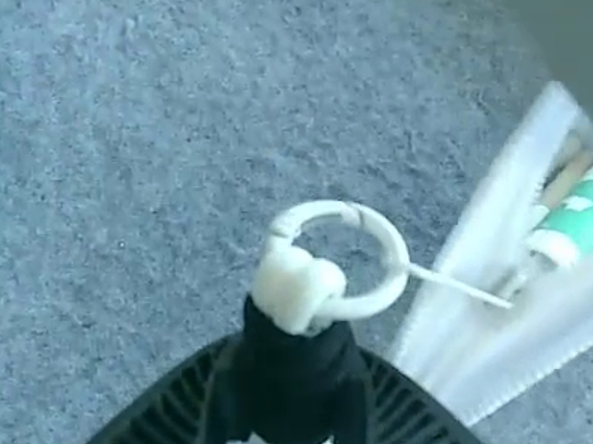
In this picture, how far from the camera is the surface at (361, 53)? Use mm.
approx. 385 mm
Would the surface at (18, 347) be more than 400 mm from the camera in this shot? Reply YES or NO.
NO
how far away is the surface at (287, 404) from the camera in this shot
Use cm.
approx. 11.4 cm
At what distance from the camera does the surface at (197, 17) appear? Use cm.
approx. 37.6 cm
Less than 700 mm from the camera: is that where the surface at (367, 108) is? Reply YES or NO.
YES
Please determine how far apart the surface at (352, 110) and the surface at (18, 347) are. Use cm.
approx. 19.9 cm
